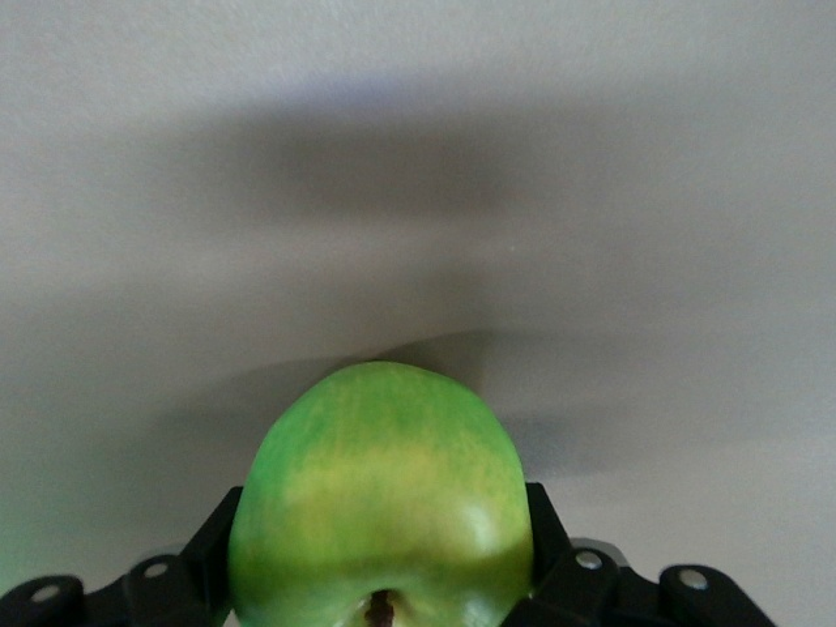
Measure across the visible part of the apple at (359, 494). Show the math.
Physical size ~ 6.8 cm
Opposite edges: (242, 494), (525, 494)
Size in the image = 525 - 242 = 283 px
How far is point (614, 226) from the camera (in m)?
0.137
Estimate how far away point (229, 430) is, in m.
0.171
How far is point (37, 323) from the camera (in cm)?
14.9
